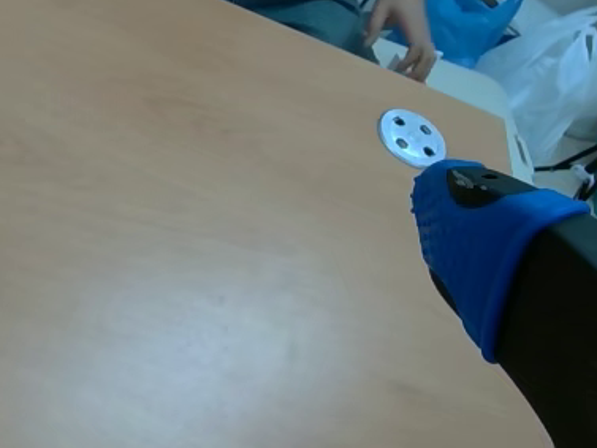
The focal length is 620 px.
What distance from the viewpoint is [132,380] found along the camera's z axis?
0.385m

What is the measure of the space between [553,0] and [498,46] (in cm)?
61.2

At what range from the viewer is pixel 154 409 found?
1.253 feet

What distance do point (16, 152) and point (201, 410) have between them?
22.5cm

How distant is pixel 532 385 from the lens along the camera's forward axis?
9.4 cm

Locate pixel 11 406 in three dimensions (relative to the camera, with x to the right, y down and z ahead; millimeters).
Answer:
(-163, 104, 348)

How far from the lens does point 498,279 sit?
98 millimetres

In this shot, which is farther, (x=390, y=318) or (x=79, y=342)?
(x=390, y=318)

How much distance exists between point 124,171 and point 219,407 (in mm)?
188

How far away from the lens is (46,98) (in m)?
0.470

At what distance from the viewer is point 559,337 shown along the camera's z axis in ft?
0.285

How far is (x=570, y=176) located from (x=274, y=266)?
130.3cm

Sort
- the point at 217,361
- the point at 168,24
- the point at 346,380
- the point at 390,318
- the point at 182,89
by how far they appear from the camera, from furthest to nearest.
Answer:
the point at 168,24 → the point at 182,89 → the point at 390,318 → the point at 346,380 → the point at 217,361

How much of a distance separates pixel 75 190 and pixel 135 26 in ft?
0.657

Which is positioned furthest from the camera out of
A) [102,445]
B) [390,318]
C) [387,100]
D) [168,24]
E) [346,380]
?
[387,100]

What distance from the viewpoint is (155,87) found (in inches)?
20.61

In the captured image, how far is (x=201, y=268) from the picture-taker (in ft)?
1.469

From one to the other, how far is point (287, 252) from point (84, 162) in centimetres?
17.0

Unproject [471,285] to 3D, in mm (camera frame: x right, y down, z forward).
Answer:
(28, 10, 105)

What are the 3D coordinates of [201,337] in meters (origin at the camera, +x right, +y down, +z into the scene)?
(-0.065, 0.076, 0.420)

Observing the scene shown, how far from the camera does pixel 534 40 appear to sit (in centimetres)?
171.6

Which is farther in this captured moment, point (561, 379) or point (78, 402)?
point (78, 402)

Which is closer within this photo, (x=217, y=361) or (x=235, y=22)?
(x=217, y=361)
